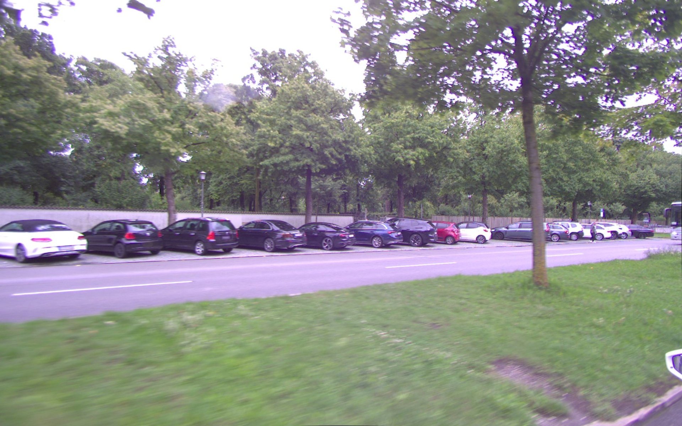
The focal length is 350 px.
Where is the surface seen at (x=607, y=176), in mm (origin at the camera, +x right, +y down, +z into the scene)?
(24135, -3429, 31925)

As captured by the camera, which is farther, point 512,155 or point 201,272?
point 512,155

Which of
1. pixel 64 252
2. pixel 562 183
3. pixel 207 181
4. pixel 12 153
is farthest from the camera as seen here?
pixel 207 181

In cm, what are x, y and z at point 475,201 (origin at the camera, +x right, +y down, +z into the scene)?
(1939, -205, 5150)

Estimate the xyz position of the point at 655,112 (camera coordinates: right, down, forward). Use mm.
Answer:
(7976, -2549, 8941)

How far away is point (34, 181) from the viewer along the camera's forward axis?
1059 inches

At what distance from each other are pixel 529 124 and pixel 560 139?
42.4 inches

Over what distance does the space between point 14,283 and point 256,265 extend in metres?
5.77

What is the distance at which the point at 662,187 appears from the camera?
144ft

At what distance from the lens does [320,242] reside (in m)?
18.4

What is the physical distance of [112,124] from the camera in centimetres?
1404

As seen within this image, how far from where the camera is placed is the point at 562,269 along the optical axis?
9539 millimetres

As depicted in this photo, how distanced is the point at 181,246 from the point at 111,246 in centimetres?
258

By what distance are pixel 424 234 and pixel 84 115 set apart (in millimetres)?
17793

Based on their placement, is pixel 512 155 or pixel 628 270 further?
pixel 512 155

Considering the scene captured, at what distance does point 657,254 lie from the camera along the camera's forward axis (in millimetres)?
13128

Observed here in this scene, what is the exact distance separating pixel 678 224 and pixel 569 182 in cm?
790

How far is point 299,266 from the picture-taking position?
11.2 meters

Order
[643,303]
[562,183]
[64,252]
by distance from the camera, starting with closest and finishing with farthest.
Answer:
[643,303]
[64,252]
[562,183]

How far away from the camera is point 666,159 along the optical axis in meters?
45.7

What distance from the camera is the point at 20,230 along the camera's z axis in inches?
485

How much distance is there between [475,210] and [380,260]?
128ft

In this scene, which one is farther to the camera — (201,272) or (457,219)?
(457,219)
